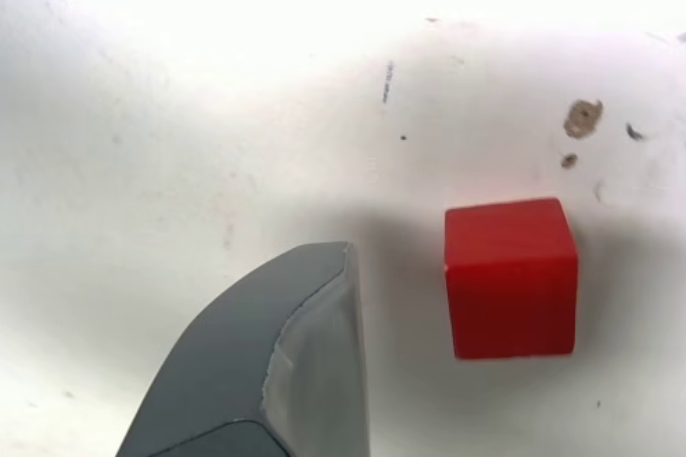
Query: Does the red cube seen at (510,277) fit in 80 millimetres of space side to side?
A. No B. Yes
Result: B.
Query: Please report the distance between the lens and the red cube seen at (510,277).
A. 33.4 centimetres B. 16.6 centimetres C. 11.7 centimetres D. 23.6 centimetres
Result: B.
